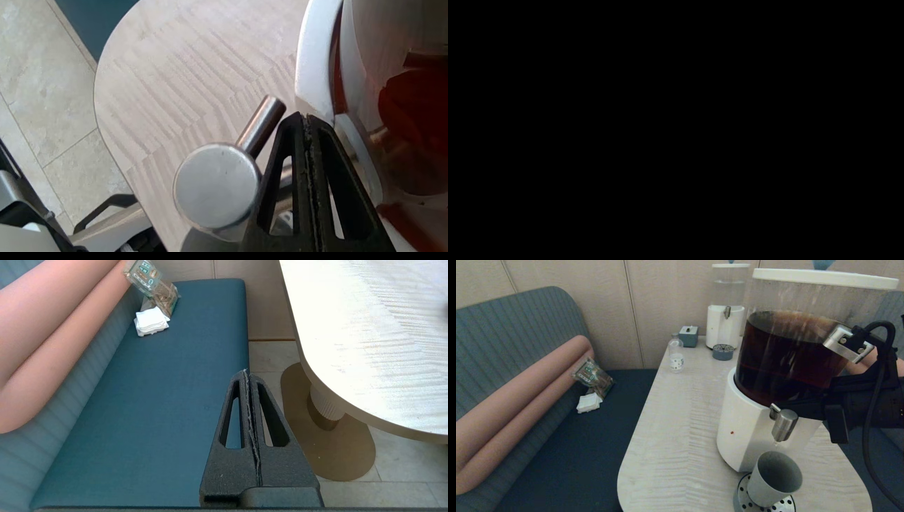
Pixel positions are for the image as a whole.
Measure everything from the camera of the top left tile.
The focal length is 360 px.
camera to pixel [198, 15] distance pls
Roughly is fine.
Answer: 0.4 metres
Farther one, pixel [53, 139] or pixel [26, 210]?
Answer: pixel [53, 139]
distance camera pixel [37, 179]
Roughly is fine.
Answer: 1.4 metres
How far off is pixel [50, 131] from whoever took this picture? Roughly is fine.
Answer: 1.4 metres
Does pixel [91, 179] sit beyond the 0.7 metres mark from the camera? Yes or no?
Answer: yes
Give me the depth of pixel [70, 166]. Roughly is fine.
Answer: 1.4 metres
